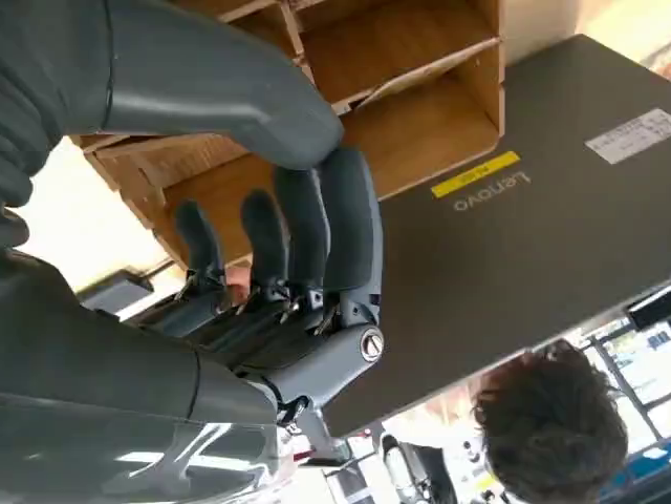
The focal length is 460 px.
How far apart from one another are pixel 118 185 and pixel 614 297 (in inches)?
11.39

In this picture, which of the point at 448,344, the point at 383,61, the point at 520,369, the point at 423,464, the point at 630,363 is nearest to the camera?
the point at 383,61

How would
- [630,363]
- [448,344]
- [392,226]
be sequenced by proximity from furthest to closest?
[630,363] > [392,226] > [448,344]

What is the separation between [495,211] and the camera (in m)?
0.337

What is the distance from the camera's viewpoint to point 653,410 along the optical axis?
4.392 m

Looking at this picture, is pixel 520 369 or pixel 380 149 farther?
pixel 520 369

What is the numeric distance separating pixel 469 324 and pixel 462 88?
0.149 metres

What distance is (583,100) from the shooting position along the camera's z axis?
14.89 inches

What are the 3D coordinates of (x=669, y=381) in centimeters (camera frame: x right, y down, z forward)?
(331.8, 128.8, 440.7)

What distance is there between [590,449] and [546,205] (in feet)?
1.406

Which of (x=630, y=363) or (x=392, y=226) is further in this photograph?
(x=630, y=363)

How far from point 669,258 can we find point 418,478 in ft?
5.894

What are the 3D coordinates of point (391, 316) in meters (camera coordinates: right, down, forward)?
(0.038, 0.044, 0.309)

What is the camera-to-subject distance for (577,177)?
335mm

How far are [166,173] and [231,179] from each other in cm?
3.7

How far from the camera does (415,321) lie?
0.994 ft

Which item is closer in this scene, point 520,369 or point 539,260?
point 539,260

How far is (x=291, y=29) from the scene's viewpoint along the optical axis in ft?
0.643

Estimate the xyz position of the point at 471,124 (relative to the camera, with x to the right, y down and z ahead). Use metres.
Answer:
(0.081, -0.076, 0.269)

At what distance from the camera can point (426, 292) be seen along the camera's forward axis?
0.313 meters

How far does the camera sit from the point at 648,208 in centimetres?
30.5

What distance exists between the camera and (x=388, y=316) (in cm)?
31.0

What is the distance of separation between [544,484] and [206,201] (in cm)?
60.7
